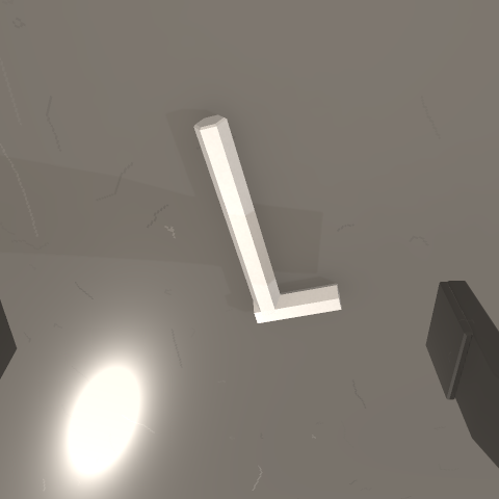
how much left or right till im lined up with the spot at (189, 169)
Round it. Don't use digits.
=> Left by one centimetre
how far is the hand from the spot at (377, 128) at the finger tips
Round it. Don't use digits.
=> Six centimetres
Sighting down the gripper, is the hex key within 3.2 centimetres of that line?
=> Yes
